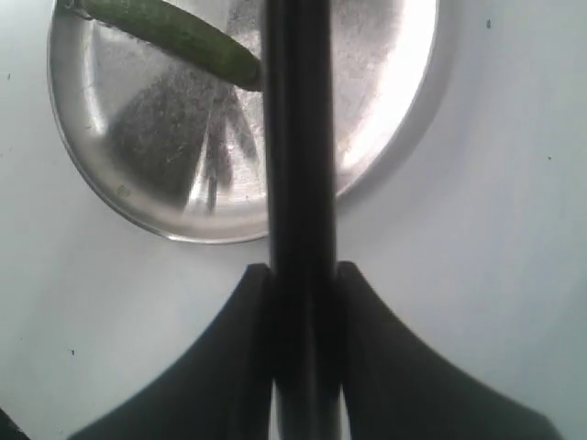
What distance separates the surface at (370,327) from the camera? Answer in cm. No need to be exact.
Its depth is about 8 cm.
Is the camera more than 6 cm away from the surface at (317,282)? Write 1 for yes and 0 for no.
1
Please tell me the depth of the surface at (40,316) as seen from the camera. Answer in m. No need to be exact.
Approximately 0.33 m.
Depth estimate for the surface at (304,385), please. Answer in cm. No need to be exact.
It's roughly 11 cm from the lens.
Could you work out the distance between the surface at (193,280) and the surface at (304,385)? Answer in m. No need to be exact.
About 0.20 m apart.
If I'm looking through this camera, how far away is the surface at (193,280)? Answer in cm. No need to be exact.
About 30 cm from the camera.
